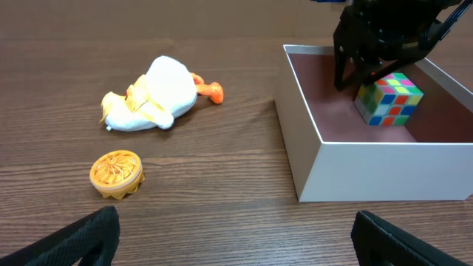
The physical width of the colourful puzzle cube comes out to 8.3 centimetres.
